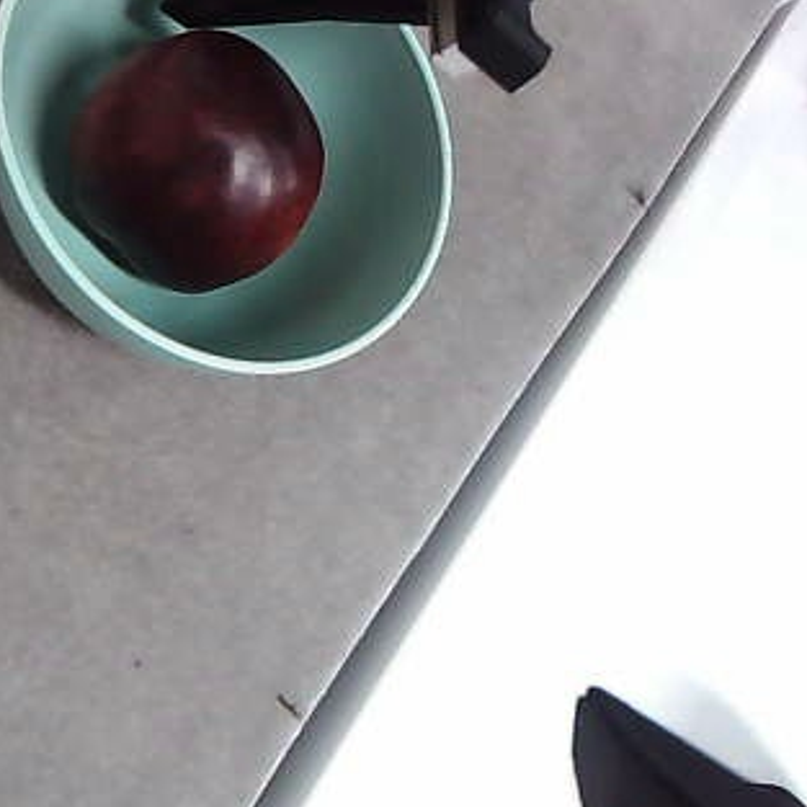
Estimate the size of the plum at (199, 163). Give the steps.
Actual size: about 6.0 cm
Edge pixels: (108, 72), (285, 249)
Size in the image = sqrt((285 - 108)^2 + (249 - 72)^2) = 250 px
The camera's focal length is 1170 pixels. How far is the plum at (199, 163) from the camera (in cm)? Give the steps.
Distance = focal length * actual size / size in the image = 1170 * 6.0 / 250 = 28.1 cm
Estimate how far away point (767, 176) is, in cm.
44.0
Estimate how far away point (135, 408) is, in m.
0.317
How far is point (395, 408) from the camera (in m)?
0.354
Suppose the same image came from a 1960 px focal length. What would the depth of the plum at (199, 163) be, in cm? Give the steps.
Distance = focal length * actual size / size in the image = 1960 * 6.0 / 250 = 47.0 cm
